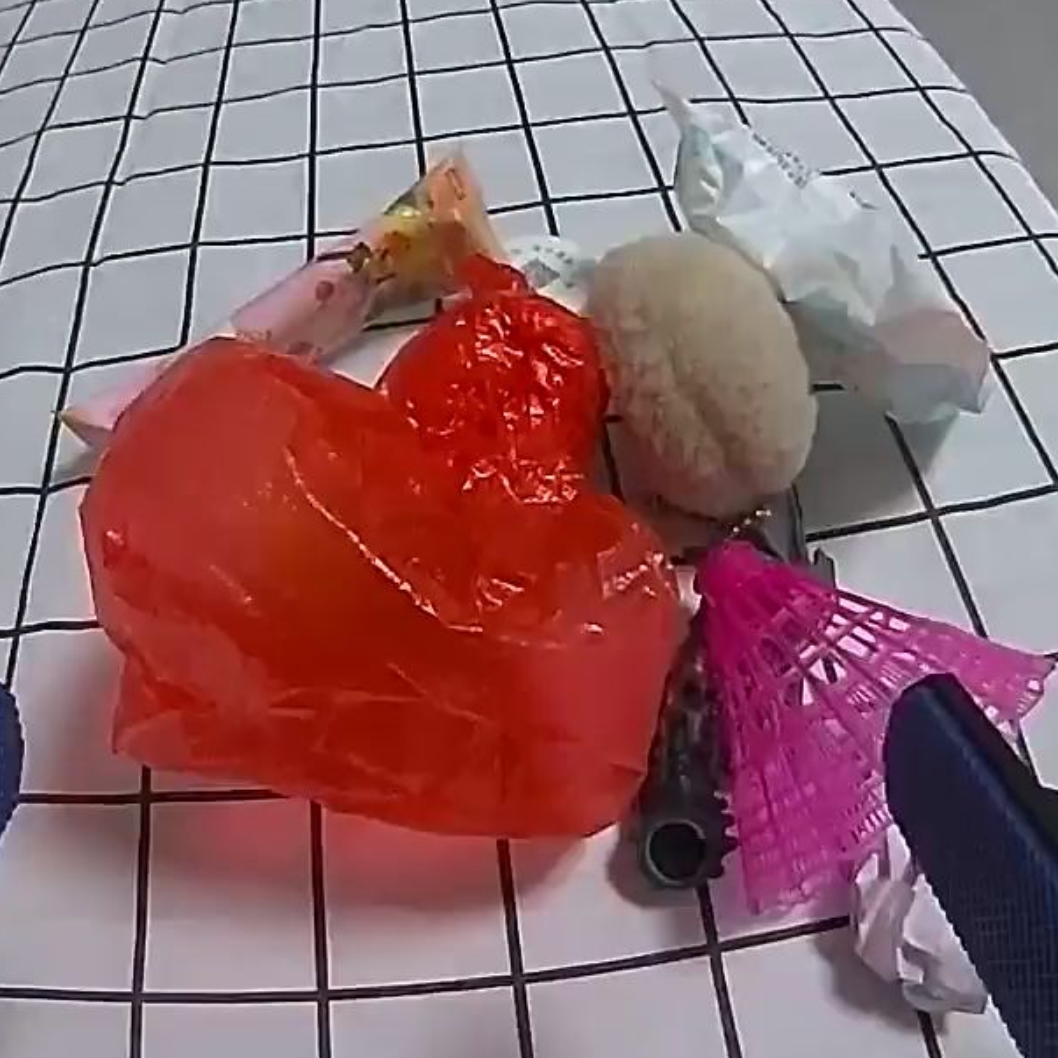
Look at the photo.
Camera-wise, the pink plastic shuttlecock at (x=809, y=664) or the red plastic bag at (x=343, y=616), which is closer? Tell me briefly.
The red plastic bag, it seems.
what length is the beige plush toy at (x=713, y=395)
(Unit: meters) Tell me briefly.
around 0.063 metres
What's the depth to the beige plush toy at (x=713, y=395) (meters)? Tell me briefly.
About 0.215 metres.
